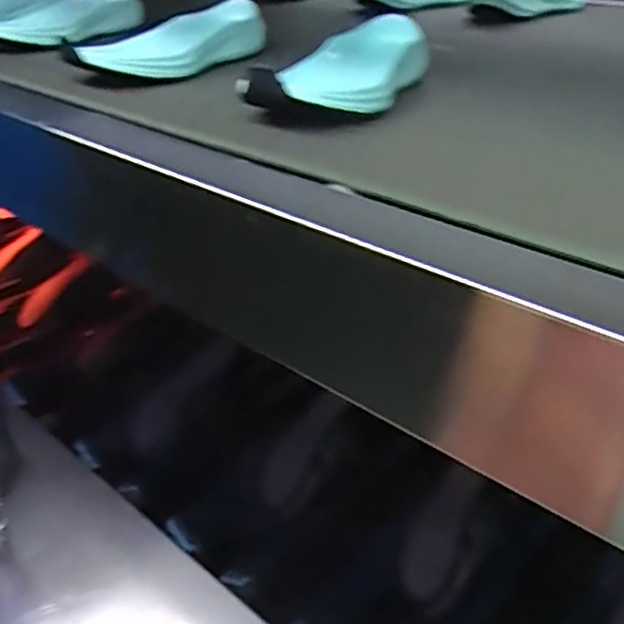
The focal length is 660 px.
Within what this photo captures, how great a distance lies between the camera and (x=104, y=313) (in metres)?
1.129

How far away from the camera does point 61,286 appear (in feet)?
3.715

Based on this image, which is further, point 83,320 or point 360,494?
point 83,320

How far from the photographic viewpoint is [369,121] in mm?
466

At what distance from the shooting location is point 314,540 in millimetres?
704

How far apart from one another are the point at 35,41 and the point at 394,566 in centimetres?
66.3

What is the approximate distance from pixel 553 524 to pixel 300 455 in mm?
283

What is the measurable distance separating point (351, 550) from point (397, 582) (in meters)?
0.057

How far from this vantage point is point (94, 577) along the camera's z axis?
0.634 metres

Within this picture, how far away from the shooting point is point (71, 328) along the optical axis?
44.53 inches

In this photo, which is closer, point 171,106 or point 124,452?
point 171,106

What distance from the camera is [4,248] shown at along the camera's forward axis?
4.259 ft

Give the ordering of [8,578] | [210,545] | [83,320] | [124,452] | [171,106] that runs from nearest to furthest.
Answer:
[171,106], [8,578], [210,545], [124,452], [83,320]

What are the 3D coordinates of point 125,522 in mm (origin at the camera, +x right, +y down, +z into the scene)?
(-194, 220, 686)

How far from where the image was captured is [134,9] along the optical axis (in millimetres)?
779

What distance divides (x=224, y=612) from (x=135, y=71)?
48.4 centimetres

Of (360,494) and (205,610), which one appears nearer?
(205,610)

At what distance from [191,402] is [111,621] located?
313 millimetres

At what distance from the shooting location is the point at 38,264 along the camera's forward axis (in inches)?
47.48

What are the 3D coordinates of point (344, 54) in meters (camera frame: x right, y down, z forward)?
(0.025, -0.200, 0.509)

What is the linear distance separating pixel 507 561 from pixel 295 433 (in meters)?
0.268

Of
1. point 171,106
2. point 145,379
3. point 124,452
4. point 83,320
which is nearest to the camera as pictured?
point 171,106

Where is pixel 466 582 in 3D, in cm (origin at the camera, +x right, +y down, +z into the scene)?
(15.4, 27.0, 65.6)
